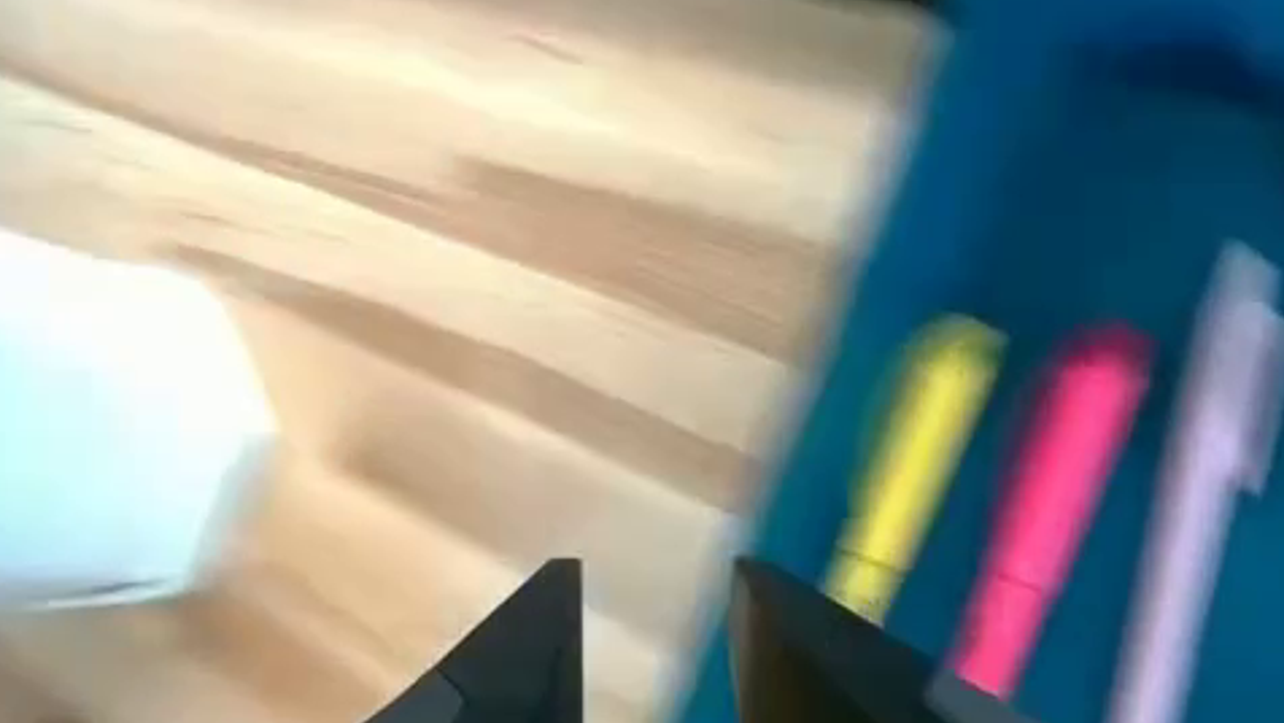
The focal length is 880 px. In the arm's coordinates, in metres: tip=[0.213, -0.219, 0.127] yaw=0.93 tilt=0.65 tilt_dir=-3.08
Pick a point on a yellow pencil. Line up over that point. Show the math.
Yellow pencil: at (953, 349)
Where the gripper would land: (844, 572)
Gap right in the picture ≈ 0.029 m
Gap up in the picture ≈ 0.054 m
Picture right, in the arm's axes = (cos(yaw), sin(yaw)) = (cos(0.93), sin(0.93)) = (0.598, 0.802)
Picture up, in the arm's axes = (-sin(yaw), cos(yaw)) = (-0.802, 0.598)
Move = gap right × picture right + gap up × picture up = 0.029 × (0.598, 0.802) + 0.054 × (-0.802, 0.598) = (-0.026, 0.056) m
Target = tip + move = (0.213, -0.219) + (-0.026, 0.056) = (0.187, -0.163) m
Distance to move = √((-0.026)² + 0.056²) = 0.062 m
Lined up before the move (within 0.02 m)? 0.062 ≥ 0.02, so no
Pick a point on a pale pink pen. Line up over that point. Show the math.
Pale pink pen: at (1217, 459)
Where the gripper would land: (844, 572)
Gap right in the picture ≈ 0.083 m
Gap up in the picture ≈ 0.026 m
Picture right, in the arm's axes = (cos(yaw), sin(yaw)) = (cos(0.93), sin(0.93)) = (0.598, 0.802)
Picture up, in the arm's axes = (-sin(yaw), cos(yaw)) = (-0.802, 0.598)
Move = gap right × picture right + gap up × picture up = 0.083 × (0.598, 0.802) + 0.026 × (-0.802, 0.598) = (0.029, 0.082) m
Target = tip + move = (0.213, -0.219) + (0.029, 0.082) = (0.242, -0.137) m
Distance to move = √(0.029² + 0.082²) = 0.087 m
Lined up before the move (within 0.02 m)? 0.087 ≥ 0.02, so no
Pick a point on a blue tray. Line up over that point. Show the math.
Blue tray: at (1115, 155)
Where the gripper would land: (844, 572)
Gap right in the picture ≈ 0.067 m
Gap up in the picture ≈ 0.100 m
Picture right, in the arm's axes = (cos(yaw), sin(yaw)) = (cos(0.93), sin(0.93)) = (0.598, 0.802)
Picture up, in the arm's axes = (-sin(yaw), cos(yaw)) = (-0.802, 0.598)
Move = gap right × picture right + gap up × picture up = 0.067 × (0.598, 0.802) + 0.100 × (-0.802, 0.598) = (-0.040, 0.114) m
Target = tip + move = (0.213, -0.219) + (-0.040, 0.114) = (0.173, -0.105) m
Distance to move = √((-0.040)² + 0.114²) = 0.121 m
Lined up before the move (within 0.02 m)? 0.121 ≥ 0.02, so no
